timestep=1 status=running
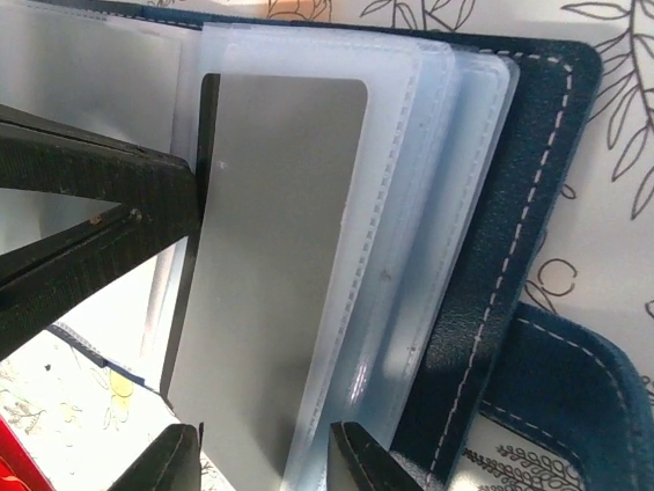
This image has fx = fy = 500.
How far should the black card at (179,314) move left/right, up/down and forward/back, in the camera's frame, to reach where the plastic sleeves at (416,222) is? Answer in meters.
Right by 0.049 meters, then up by 0.020 meters, then back by 0.043 meters
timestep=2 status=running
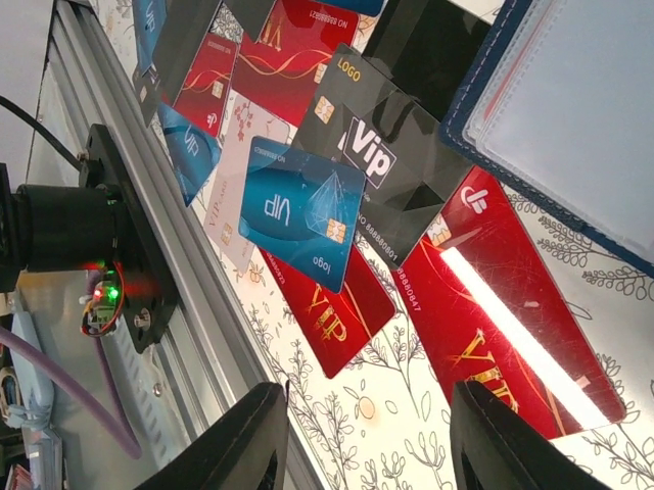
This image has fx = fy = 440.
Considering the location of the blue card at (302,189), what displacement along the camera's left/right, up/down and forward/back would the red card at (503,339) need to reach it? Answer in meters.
Left by 0.074 meters, then up by 0.057 meters, then forward by 0.064 meters
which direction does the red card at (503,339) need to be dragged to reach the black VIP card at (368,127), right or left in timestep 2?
Left
